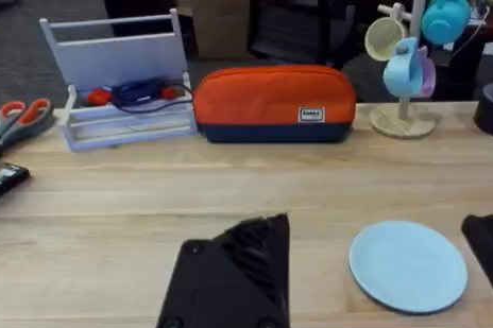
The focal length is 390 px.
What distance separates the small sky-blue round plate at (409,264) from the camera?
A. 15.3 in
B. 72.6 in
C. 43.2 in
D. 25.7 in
A
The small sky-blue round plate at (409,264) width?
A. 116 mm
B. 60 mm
A
